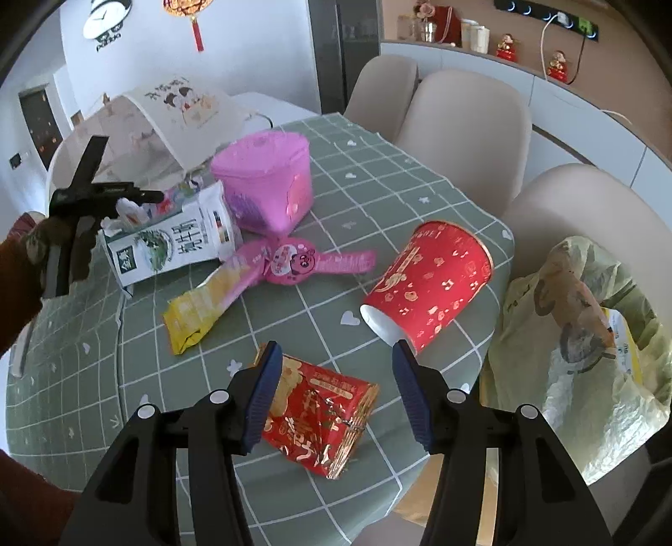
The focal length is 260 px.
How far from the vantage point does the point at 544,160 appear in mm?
574

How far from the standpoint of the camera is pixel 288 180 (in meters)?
0.217

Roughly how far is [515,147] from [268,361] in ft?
2.662

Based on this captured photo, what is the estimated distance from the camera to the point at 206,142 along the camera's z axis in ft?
1.463

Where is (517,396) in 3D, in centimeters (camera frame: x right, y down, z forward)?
(13.8, 8.7, 15.0)

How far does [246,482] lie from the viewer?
0.428 feet

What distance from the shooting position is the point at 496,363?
7.24 inches

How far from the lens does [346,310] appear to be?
0.682 feet

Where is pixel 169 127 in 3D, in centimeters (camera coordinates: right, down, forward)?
(-33.1, -30.7, 36.6)

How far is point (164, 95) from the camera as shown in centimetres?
36.3

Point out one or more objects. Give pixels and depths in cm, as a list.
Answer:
- green checked tablecloth [345, 202]: 29.1 cm
- milk carton [168, 244]: 21.4 cm
- red foil packet [319, 424]: 14.3 cm
- yellow snack bag [198, 311]: 20.0 cm
- red paper cup [429, 286]: 15.1 cm
- pink fan-shaped toy [294, 261]: 22.1 cm

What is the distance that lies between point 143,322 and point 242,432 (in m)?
0.229

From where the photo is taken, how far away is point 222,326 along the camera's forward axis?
0.676ft

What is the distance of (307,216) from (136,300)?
0.221m

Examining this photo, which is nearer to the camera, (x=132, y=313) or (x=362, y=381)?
(x=362, y=381)

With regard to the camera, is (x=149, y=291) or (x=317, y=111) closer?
(x=149, y=291)

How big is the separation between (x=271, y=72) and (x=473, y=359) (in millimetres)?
2135

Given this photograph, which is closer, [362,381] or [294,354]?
[362,381]
